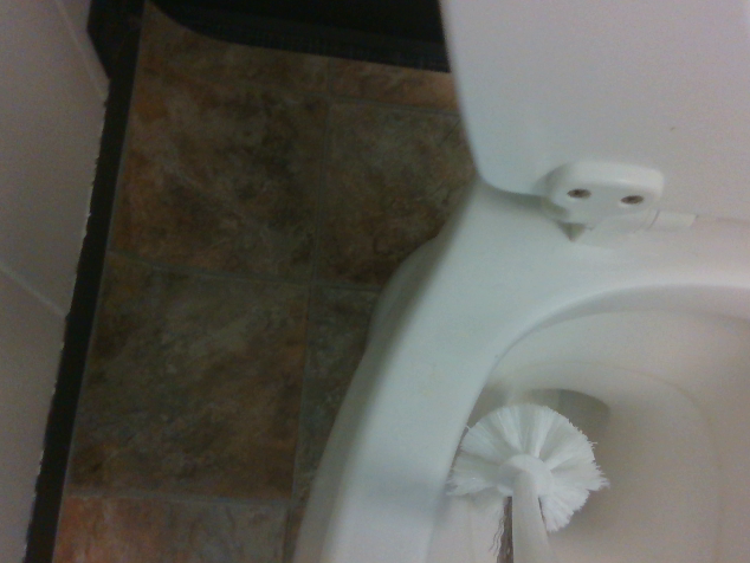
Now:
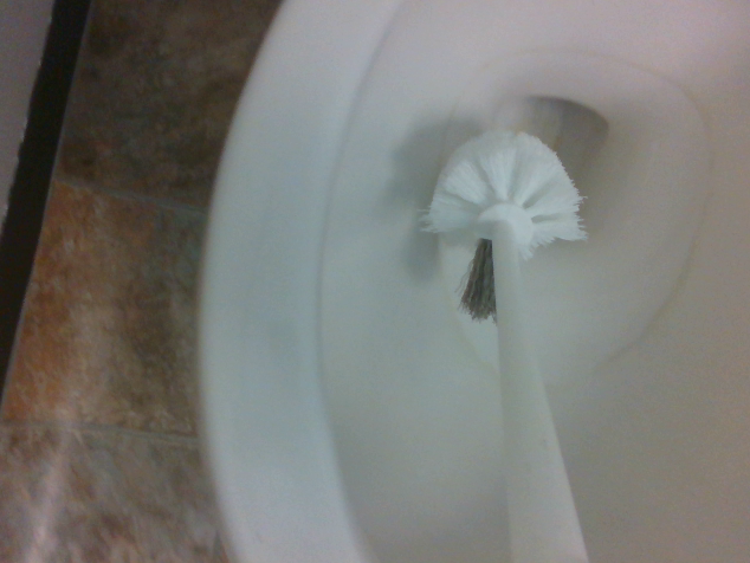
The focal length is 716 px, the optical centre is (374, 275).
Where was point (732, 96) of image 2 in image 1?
[726, 398]
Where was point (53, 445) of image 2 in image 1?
out of view
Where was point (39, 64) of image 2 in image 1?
[52, 392]
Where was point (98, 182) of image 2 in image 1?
[107, 491]
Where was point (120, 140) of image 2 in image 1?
[127, 444]
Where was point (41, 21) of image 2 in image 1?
[55, 352]
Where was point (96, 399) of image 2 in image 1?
out of view
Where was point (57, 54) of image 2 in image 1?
[67, 375]
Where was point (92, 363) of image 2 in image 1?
out of view
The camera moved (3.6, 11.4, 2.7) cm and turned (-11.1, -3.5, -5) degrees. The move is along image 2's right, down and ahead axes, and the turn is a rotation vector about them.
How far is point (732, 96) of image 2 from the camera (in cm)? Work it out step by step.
Match in image 1: (726, 398)
Lens distortion: small
Without the rotation = (726, 398) rotated by (11.1, 3.5, 5) degrees = (769, 292)
Disparity in y = 292 - 96 = 196 px
Pixels from centre = 292 - 275 = 17 px
Depth = (focal length * move down - pixels from centre * move ahead) / disparity = (716 * 11.4 - 17 * 2.7) / 196 = (8162.4 - 45.9) / 196 = 8116.5 / 196 = 41.4 cm
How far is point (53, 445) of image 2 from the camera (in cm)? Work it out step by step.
Match in image 1: out of view, so can't triangulate
Estimated depth ≈ 56.3 cm
